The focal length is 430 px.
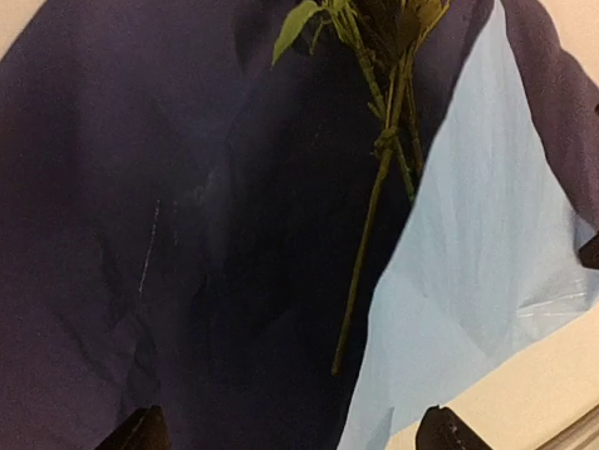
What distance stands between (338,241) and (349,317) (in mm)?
47

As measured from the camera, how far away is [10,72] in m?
0.197

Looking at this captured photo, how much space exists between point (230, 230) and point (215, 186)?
26 mm

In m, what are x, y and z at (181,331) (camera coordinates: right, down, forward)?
(-0.064, 0.058, 0.223)

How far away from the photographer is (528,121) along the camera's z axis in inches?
13.06

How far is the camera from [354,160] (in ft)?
0.875

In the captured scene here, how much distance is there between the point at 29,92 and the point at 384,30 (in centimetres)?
21.7

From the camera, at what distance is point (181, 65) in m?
0.233

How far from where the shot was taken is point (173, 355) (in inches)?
8.67

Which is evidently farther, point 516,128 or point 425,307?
point 516,128

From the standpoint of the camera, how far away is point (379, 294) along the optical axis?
0.266 m

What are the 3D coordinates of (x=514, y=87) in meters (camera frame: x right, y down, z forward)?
(0.188, -0.119, 0.329)

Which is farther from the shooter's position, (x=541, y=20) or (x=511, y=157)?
(x=541, y=20)

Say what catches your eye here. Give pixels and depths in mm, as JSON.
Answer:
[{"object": "thin green stems", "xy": [382, 170], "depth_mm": 273}]

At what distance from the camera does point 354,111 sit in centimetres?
27.0

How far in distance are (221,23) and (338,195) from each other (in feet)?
0.429

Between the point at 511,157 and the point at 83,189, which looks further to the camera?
the point at 511,157

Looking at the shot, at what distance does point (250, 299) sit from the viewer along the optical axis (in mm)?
238
